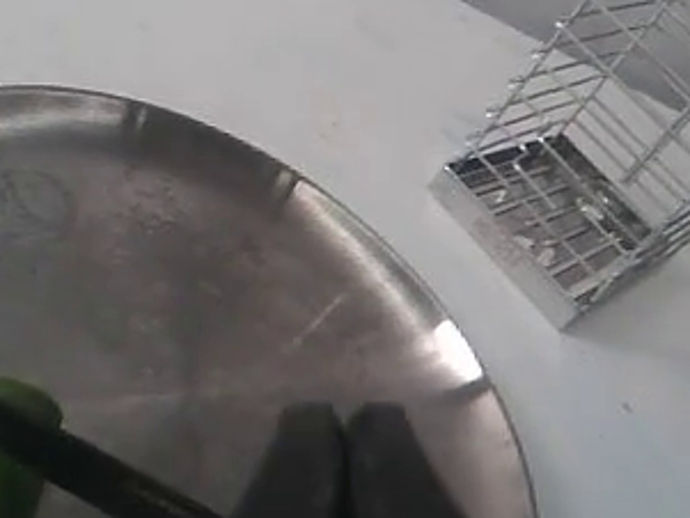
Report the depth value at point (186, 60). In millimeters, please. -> Approximately 534 millimeters.
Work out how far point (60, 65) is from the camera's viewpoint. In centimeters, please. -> Approximately 46.6 centimeters.
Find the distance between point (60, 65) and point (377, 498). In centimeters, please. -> Approximately 40.3 centimeters.
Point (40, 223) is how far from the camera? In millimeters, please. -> Approximately 377 millimeters.
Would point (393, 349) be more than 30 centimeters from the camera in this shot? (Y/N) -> Y.
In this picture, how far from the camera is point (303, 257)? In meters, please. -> Approximately 0.453 meters.
